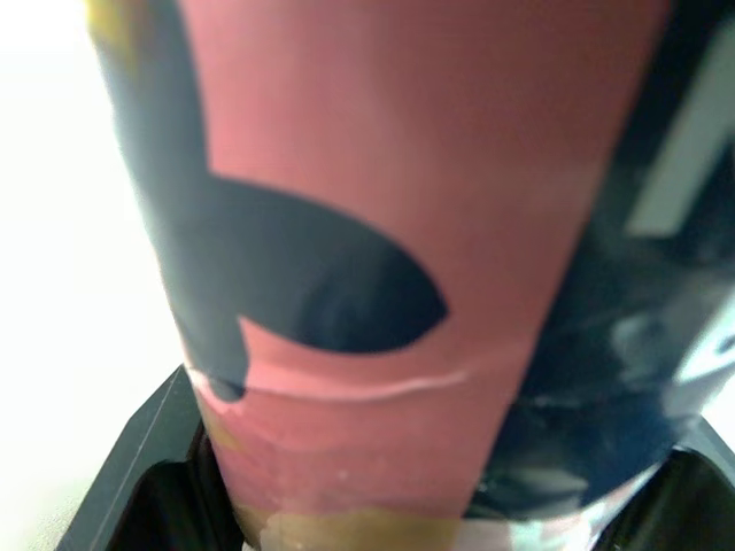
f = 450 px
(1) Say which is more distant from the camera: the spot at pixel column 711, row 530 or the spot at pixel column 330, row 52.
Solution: spot at pixel column 711, row 530
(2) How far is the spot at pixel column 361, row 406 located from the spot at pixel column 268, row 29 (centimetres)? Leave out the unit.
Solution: 3.8
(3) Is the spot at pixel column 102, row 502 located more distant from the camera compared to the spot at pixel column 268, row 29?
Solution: yep
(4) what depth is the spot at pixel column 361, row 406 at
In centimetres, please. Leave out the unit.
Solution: 5.0
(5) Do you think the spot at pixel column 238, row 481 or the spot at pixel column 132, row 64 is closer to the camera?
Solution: spot at pixel column 132, row 64
